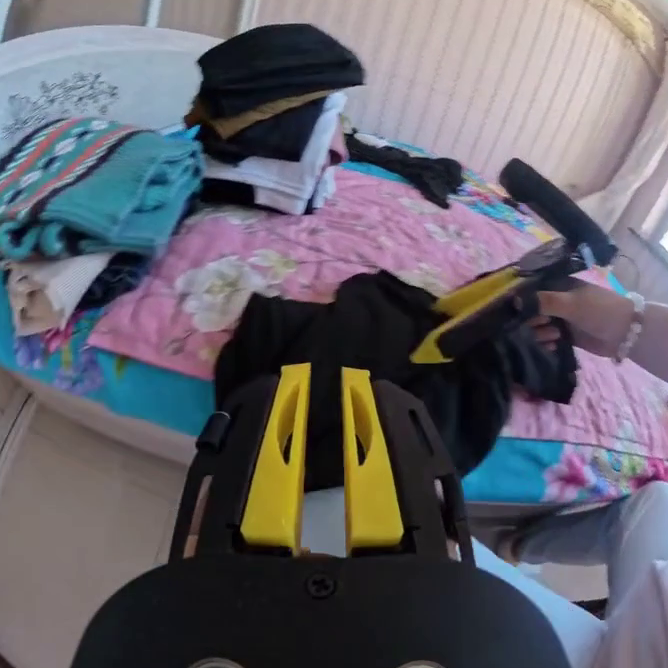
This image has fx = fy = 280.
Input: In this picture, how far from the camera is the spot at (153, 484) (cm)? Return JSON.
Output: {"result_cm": 62.5}
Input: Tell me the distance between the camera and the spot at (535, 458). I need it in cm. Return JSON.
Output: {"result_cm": 29.6}
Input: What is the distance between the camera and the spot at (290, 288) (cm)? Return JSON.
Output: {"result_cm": 35.1}
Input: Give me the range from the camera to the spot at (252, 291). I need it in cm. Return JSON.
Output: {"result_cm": 33.1}
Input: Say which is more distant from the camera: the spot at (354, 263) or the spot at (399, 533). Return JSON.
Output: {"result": "spot at (354, 263)"}
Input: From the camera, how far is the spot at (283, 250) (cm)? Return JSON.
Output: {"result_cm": 40.0}
